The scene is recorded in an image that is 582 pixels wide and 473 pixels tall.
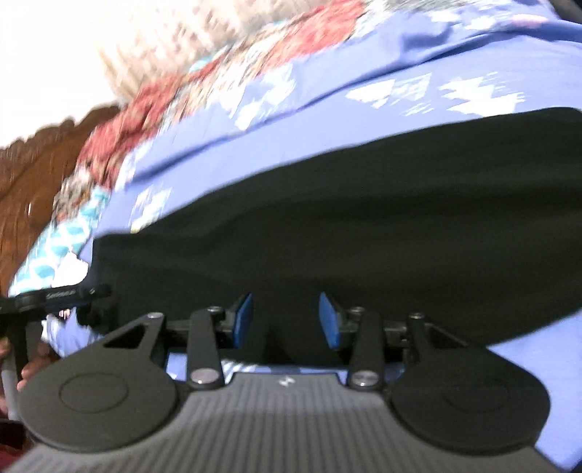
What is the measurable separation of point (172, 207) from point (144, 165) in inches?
15.36

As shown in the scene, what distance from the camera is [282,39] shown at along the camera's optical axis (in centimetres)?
60.4

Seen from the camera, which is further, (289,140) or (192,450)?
(289,140)

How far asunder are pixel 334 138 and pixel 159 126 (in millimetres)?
761

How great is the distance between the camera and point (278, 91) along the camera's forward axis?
0.52 meters

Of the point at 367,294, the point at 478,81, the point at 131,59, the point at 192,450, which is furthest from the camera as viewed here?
the point at 131,59

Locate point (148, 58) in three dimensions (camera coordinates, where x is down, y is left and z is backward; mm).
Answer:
(-990, 776, -1158)

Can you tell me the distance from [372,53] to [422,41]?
100 mm

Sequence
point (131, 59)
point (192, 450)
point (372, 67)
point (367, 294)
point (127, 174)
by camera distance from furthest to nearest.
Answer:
point (131, 59) > point (127, 174) > point (372, 67) > point (367, 294) > point (192, 450)

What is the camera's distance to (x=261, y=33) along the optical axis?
2.877 ft

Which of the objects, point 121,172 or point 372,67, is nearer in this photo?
point 372,67

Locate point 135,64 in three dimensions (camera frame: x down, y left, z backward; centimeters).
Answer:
(-98.1, 87.2, -118.0)

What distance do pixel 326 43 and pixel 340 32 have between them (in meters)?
0.05

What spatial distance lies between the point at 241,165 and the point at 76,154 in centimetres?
118.5

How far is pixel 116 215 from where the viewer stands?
667 mm

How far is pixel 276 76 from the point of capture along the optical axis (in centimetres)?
52.1

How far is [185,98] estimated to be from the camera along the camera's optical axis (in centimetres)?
74.5

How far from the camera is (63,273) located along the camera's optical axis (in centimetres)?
46.2

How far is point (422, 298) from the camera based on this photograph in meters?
0.13

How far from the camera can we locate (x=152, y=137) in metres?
0.83

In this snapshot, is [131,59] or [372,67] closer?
[372,67]

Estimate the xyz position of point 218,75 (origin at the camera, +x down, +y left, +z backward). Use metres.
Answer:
(-0.456, 0.194, -0.676)

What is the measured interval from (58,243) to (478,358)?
101.0 centimetres
